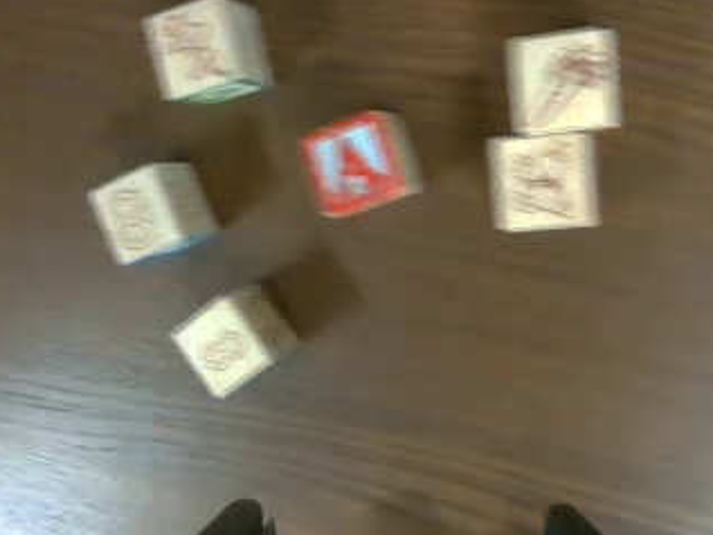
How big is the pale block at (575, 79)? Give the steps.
Actual size ≈ 3.4 cm
Edge pixels: (509, 85), (616, 76)
Apparent size = sqrt((616 - 509)^2 + (85 - 76)^2) = 107 px
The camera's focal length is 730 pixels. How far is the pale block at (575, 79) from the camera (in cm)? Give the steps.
Distance from the camera = focal length * actual size / apparent size = 730 * 3.4 / 107 = 23.2 cm
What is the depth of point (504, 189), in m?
0.242
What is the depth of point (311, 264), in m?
0.294
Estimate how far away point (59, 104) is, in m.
0.309
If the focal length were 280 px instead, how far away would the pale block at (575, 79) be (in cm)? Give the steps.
Distance from the camera = focal length * actual size / apparent size = 280 * 3.4 / 107 = 8.9 cm
